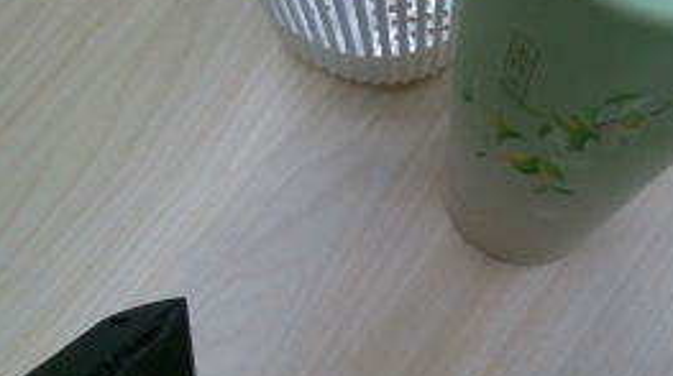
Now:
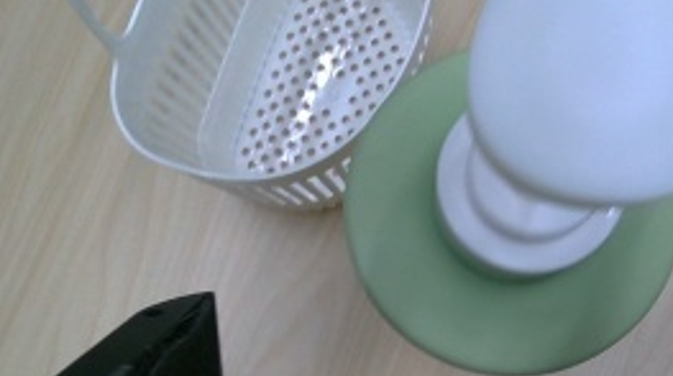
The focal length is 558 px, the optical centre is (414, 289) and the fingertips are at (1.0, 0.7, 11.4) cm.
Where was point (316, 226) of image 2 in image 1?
[366, 102]
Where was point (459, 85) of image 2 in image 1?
out of view
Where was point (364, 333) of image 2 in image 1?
[392, 228]
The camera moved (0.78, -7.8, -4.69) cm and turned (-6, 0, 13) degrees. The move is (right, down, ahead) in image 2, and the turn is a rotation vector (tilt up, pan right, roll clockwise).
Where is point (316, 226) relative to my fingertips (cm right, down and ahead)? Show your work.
In image 1: (366, 102)
Lens distortion: small
Corrected for the turn = (366, 102) rotated by (6, 0, -13) degrees = (315, 51)
Parallax in y = 51 - 226 = -175 px
Pixels from centre = 51 - 289 = -238 px
Depth = (focal length * move down - pixels from centre * move ahead) / parallax = (558 * (-7.8) - (-238) * (-4.69)) / (-175) = (-4352.4 - 1116.22) / (-175) = -5468.62 / (-175) = 31.2 cm
Right of the camera = (x - centre x) * depth / focal length = (316 - 414) * 31.2 / 558 = -5.5 cm
Down from the camera = (y - centre y) * depth / focal length = (226 - 289) * 31.2 / 558 = -3.5 cm
Offset = (right, down, depth) - fingertips = (-5.5, -3.5, 31.2) - (1.0, 0.7, 11.4) = (-6.5, -4.2, 19.8) cm
Between the fingers? no
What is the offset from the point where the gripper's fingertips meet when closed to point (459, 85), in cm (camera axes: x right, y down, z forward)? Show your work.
In image 1: out of view, so can't triangulate
Depth by eye ~ 12.7 cm
Right of the camera = (x - centre x) * depth / focal length = (459 - 414) * 12.7 / 558 = 1.0 cm
Down from the camera = (y - centre y) * depth / focal length = (85 - 289) * 12.7 / 558 = -4.6 cm
Offset = (right, down, depth) - fingertips = (1.0, -4.6, 12.7) - (1.0, 0.7, 11.4) = (0.0, -5.3, 1.3) cm
Between the fingers? no
